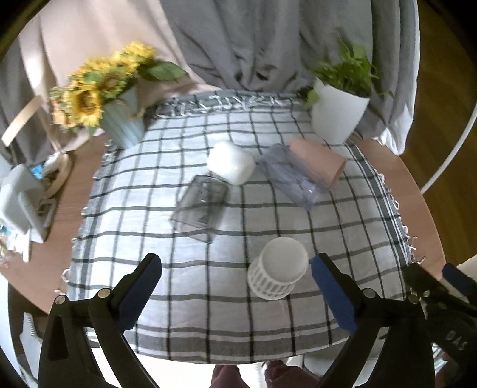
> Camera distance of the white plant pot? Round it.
13 in
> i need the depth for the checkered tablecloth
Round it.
9 in
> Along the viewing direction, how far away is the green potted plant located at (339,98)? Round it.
12 in
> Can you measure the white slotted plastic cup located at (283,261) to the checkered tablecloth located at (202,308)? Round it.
6 in
